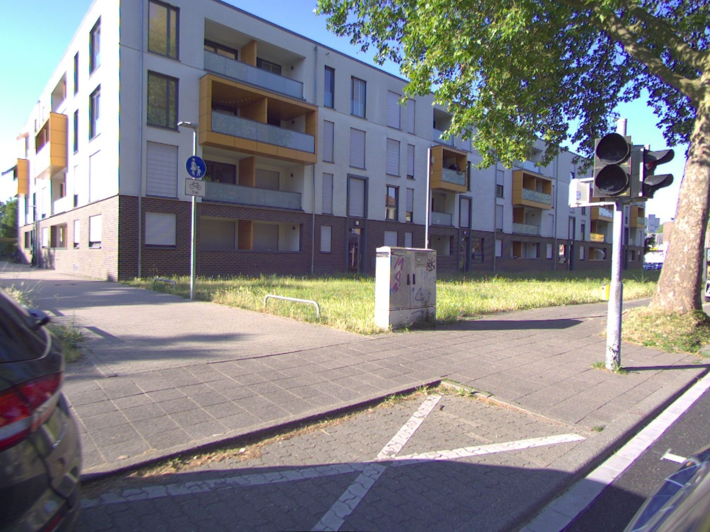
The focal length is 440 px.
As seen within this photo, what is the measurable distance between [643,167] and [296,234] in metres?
19.9

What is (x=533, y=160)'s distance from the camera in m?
15.2

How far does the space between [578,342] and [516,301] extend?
14.6 feet

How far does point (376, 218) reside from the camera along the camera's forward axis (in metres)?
28.0

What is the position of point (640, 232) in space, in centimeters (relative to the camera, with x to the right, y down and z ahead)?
(4101, -468, 6656)

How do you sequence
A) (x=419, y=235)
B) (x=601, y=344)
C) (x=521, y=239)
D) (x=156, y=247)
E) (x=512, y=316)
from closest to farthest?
(x=601, y=344)
(x=512, y=316)
(x=156, y=247)
(x=419, y=235)
(x=521, y=239)

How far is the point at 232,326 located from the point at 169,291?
7.29 metres

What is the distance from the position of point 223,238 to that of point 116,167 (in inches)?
258

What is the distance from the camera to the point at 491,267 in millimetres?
37989

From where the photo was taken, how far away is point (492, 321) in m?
9.29

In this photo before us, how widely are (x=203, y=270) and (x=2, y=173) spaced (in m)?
30.0

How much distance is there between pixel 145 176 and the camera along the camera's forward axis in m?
18.0

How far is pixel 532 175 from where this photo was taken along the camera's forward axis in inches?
1664

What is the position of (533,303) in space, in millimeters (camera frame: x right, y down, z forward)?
(4948, 994, 12667)

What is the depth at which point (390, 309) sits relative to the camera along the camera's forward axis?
26.0 ft

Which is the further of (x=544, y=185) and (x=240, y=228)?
(x=544, y=185)

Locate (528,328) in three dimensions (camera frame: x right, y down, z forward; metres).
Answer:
(3.31, 1.15, 8.71)

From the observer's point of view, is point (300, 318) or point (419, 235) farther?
point (419, 235)

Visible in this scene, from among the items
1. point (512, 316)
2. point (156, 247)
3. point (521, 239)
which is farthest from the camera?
point (521, 239)

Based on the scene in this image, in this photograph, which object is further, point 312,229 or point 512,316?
point 312,229

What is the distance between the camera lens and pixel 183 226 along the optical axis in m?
19.3

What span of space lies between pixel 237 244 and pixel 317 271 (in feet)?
15.2

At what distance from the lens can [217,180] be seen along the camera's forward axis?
24.8m
